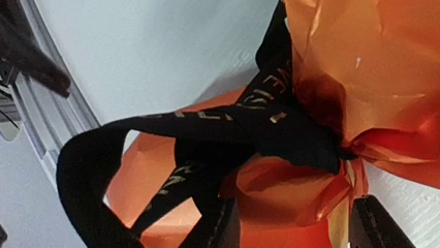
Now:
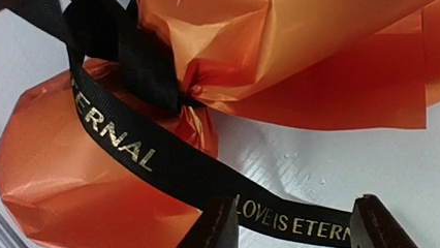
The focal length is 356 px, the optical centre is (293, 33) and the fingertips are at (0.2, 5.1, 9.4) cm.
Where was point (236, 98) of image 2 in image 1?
[405, 161]
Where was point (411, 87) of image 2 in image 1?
out of view
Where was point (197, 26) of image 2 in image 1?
[381, 94]
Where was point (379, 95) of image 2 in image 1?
out of view
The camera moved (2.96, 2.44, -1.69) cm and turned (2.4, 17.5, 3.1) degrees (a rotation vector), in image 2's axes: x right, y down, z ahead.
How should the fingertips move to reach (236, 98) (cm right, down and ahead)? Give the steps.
Same point in image 1: (405, 161)
Lens distortion: too large to triangulate
Depth ≈ 14.2 cm
Right of the camera = (x - centre x) × depth / focal length = (236 - 293) × 14.2 / 356 = -2.3 cm
Down from the camera = (y - centre y) × depth / focal length = (98 - 33) × 14.2 / 356 = 2.6 cm
From the fingertips = (right, down, depth) - fingertips = (-2.3, 2.6, 14.2) - (0.2, 5.1, 9.4) = (-2.5, -2.5, 4.8) cm
Would the fingertips close on that exact spot? no
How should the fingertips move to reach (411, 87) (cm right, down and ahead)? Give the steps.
Same point in image 1: out of view, so can't triangulate
Depth ≈ 14.1 cm
Right of the camera ≈ 4.9 cm
Down from the camera ≈ 2.2 cm
From the fingertips = (right, down, depth) - fingertips = (4.9, 2.2, 14.1) - (0.2, 5.1, 9.4) = (4.7, -2.9, 4.7) cm
Would the fingertips close on that exact spot? no
